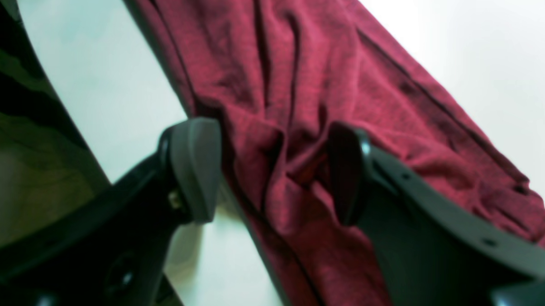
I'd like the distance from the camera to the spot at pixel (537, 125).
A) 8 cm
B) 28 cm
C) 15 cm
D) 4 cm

C)

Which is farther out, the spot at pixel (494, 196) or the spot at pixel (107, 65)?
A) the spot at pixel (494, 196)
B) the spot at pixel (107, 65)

B)

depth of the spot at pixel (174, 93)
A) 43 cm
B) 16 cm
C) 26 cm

B)

